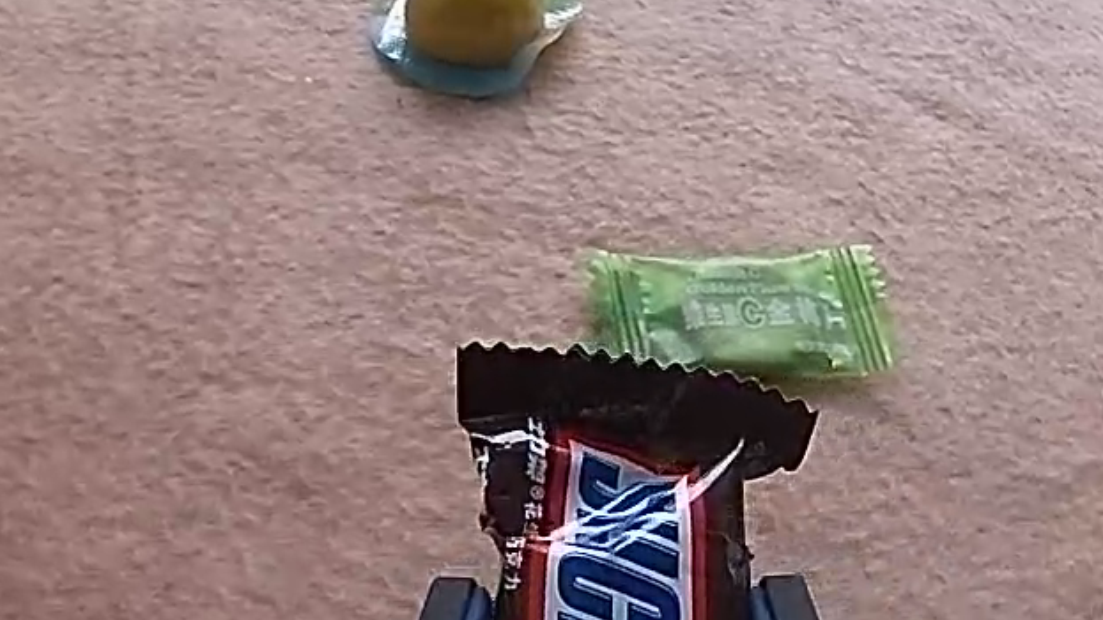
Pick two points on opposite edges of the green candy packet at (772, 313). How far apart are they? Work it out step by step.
Physical size ≈ 4.8 cm
Endpoints: (593, 318), (888, 310)
Apparent size = √((888 − 593)² + (318 − 310)²) = 295 px
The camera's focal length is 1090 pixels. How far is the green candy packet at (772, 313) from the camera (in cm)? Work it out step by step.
Depth = focal length × physical size ÷ apparent size = 1090 × 4.8 ÷ 295 = 17.7 cm
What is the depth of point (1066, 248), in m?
0.200
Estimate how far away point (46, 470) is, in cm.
13.5
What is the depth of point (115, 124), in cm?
17.7
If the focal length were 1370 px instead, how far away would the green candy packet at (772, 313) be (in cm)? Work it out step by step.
Depth = focal length × physical size ÷ apparent size = 1370 × 4.8 ÷ 295 = 22.3 cm
